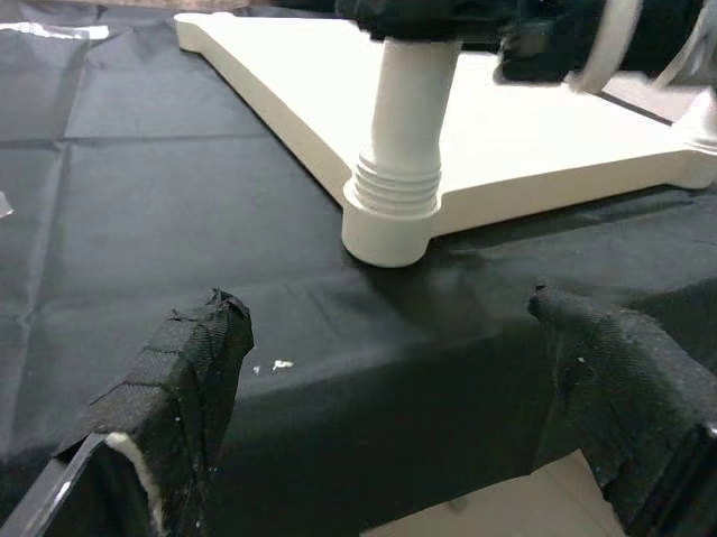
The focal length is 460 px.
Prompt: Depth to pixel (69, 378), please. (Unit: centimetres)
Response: approximately 18.9 centimetres

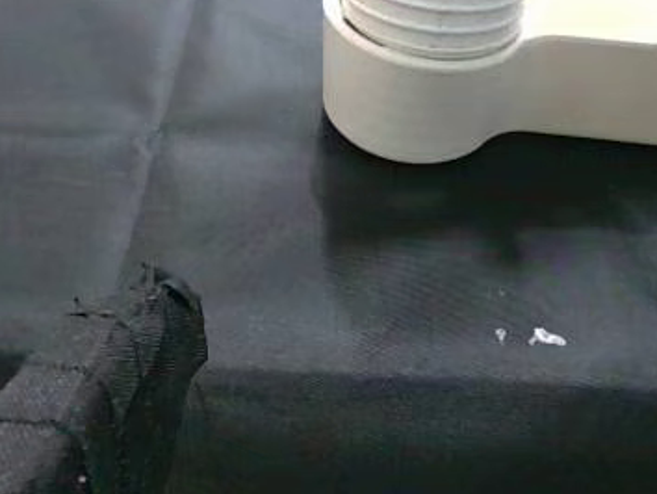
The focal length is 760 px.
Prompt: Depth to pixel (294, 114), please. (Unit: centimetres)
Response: approximately 22.8 centimetres

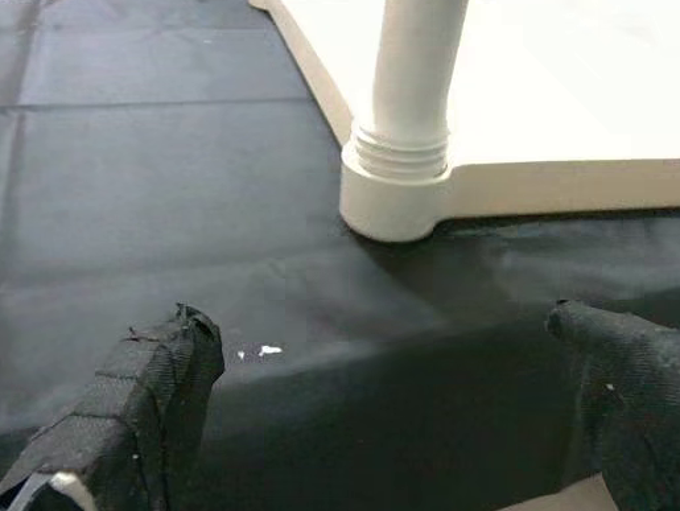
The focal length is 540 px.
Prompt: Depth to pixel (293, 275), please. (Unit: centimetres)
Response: approximately 25.1 centimetres

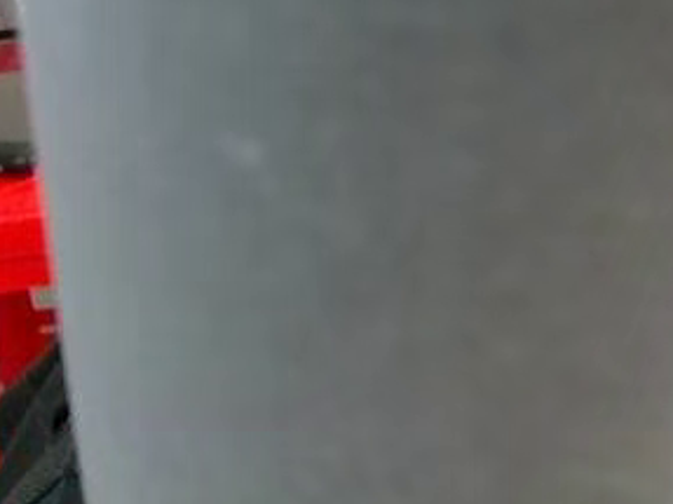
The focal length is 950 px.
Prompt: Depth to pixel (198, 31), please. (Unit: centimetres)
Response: approximately 4.5 centimetres

